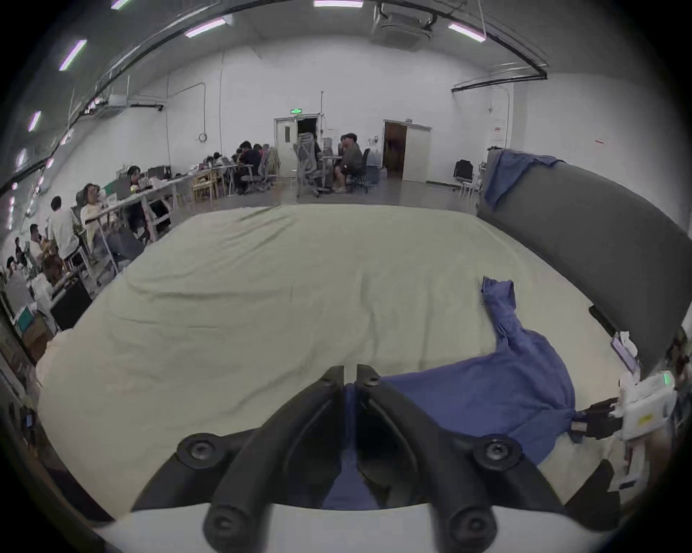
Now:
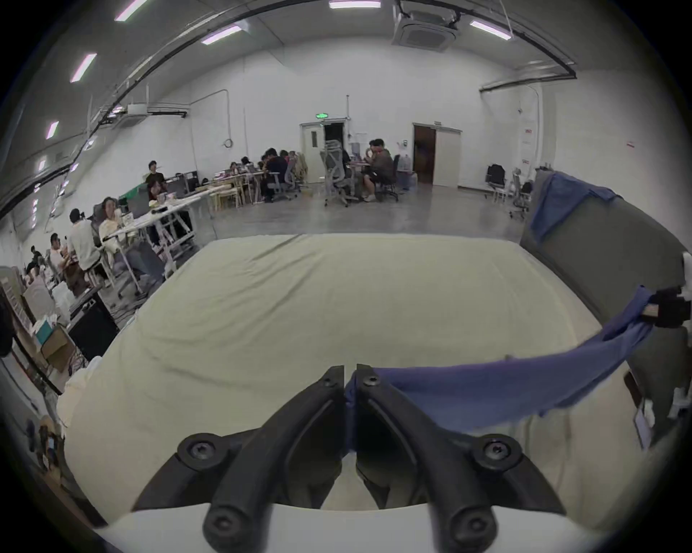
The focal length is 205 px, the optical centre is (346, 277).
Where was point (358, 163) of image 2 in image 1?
[329, 156]
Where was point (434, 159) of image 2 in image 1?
[404, 155]
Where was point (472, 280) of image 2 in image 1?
[427, 231]
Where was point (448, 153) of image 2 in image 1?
[418, 149]
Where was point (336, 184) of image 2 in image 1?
[308, 175]
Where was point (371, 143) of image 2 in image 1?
[343, 137]
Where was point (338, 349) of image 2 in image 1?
[312, 266]
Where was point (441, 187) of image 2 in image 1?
[410, 182]
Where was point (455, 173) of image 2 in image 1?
[424, 168]
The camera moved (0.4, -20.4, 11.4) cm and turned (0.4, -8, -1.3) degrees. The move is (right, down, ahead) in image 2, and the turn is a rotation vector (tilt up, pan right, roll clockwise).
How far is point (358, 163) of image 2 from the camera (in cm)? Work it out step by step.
Match in image 1: (329, 156)
Lens distortion: too large to triangulate
Depth by eye ~ 352.2 cm
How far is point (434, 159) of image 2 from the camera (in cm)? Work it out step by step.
Match in image 1: (404, 155)
Lens distortion: too large to triangulate
Depth by eye ~ 572.2 cm
